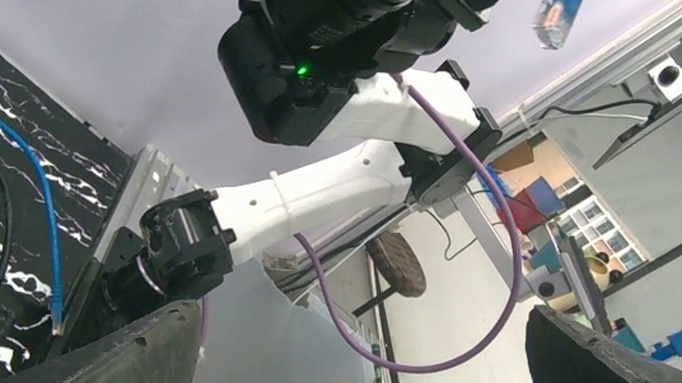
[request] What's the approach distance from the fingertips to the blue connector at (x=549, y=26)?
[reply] Roughly 76 millimetres.
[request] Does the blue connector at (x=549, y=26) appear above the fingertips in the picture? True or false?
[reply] True.
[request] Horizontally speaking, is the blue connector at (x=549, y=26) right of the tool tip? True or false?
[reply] True.
